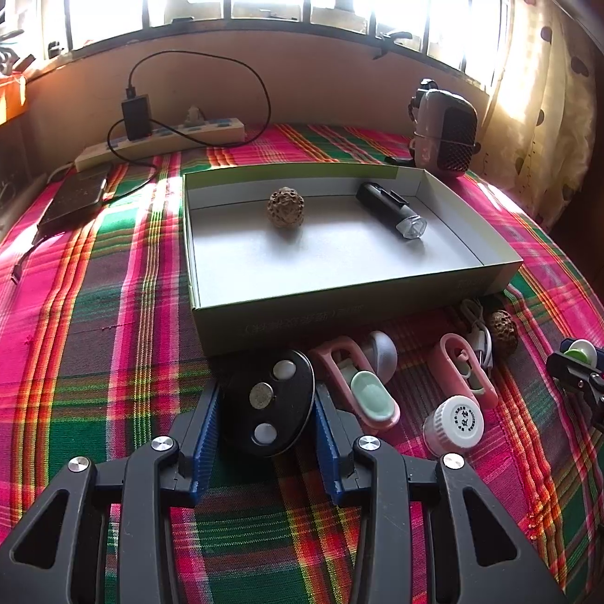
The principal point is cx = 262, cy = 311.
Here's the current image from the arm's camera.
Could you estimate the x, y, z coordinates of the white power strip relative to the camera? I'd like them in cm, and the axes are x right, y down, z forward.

(-6.7, -25.8, 33.7)

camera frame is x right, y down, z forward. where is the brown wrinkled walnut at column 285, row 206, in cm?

(1.5, -7.6, 18.9)

